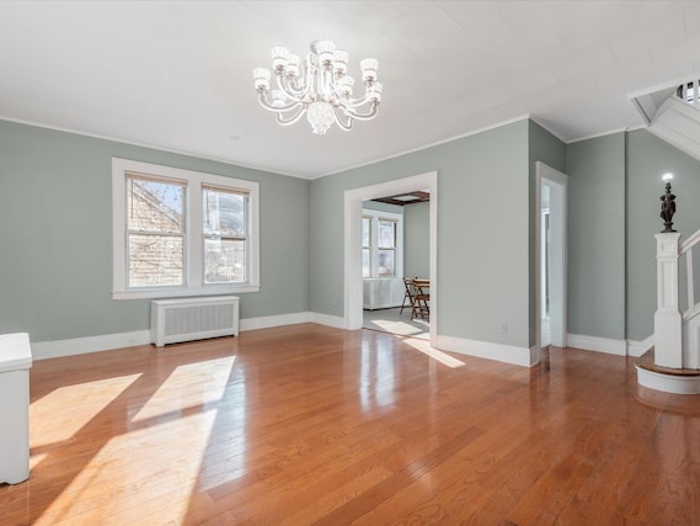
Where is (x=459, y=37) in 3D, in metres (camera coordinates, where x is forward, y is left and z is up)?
(2.56, -0.76, 1.55)

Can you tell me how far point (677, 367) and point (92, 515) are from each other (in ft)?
14.0

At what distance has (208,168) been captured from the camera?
5666mm

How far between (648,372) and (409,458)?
256cm

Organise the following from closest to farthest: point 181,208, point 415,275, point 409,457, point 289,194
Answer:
point 409,457 → point 181,208 → point 289,194 → point 415,275

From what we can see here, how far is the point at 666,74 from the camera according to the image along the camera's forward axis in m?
3.07

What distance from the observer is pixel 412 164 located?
5.17 metres

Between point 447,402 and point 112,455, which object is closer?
point 112,455

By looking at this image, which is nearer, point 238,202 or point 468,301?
point 468,301

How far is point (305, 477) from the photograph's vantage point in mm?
1963

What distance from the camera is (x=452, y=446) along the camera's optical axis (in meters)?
2.27

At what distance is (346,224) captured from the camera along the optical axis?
6287 mm

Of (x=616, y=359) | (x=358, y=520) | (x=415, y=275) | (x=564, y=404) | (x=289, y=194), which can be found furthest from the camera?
(x=415, y=275)

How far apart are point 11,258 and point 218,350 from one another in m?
2.43

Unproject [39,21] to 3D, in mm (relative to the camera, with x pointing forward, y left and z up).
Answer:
(2433, 1998, 1555)

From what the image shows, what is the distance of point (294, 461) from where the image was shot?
6.96 feet

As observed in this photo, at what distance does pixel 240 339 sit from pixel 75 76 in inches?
141

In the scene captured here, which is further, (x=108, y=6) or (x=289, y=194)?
(x=289, y=194)

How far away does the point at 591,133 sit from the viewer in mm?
4483

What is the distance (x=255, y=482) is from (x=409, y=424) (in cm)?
112

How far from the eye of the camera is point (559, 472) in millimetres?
1980

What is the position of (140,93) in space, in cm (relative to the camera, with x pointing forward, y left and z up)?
(345, 192, 156)

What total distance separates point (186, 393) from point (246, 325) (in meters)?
2.88
